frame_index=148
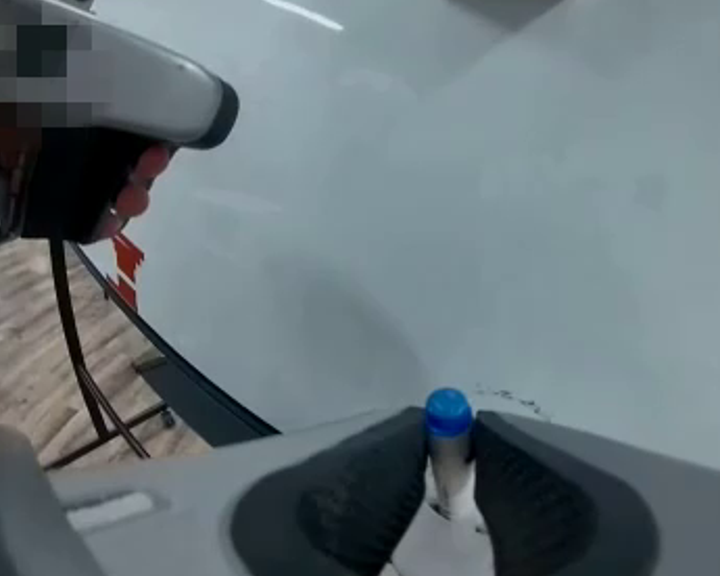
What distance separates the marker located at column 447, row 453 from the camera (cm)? 10.8
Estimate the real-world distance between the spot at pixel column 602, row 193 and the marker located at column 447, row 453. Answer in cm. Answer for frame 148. 13.3
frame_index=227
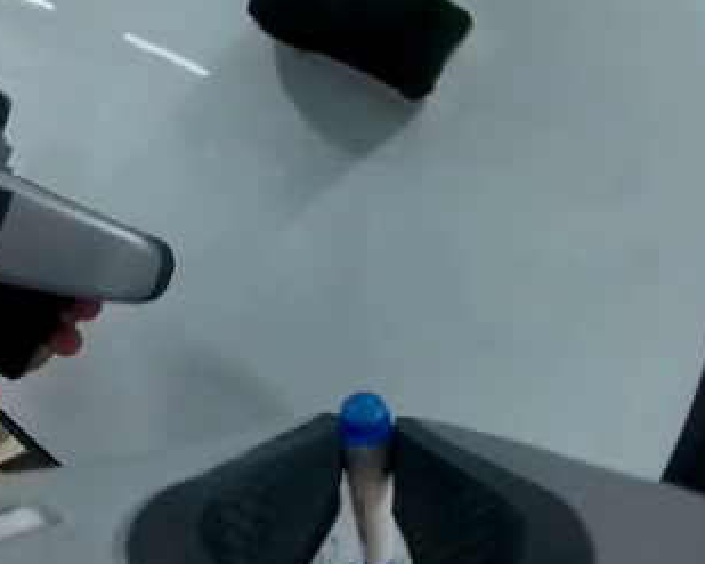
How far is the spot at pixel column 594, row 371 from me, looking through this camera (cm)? 16.4
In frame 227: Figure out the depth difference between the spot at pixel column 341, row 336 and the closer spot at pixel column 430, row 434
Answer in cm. 9.4
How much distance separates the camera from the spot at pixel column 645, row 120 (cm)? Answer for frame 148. 9.1
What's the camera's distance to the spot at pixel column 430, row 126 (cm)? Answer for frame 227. 17.0
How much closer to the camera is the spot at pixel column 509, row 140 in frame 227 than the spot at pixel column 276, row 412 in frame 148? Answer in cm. 12.1
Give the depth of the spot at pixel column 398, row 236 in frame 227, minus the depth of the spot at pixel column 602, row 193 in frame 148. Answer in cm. 6.8
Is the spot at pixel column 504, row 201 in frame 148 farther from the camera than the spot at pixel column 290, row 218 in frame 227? No
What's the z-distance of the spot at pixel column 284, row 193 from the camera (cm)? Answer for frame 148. 21.2
